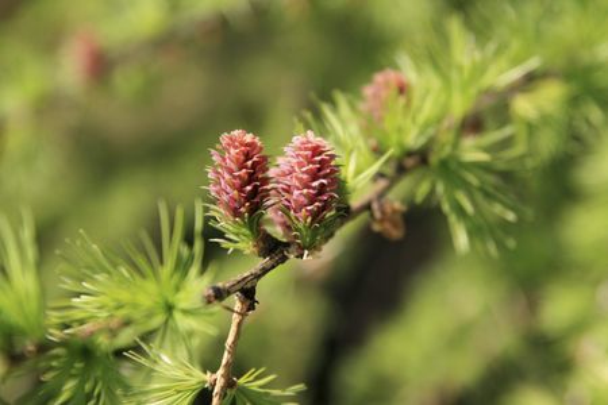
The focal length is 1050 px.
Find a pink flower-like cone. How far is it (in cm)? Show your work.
Location: (304, 186)
Endpoints: (299, 240), (312, 132)
Span in the image = sqrt((312 - 299)^2 + (240 - 132)^2) = 109 px
Actual span ≈ 2.5 cm
Depth = focal length * actual span / span in the image = 1050 * 2.5 / 109 = 24.1 cm
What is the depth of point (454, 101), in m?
0.308
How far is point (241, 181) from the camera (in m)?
0.240
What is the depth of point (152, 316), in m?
0.251
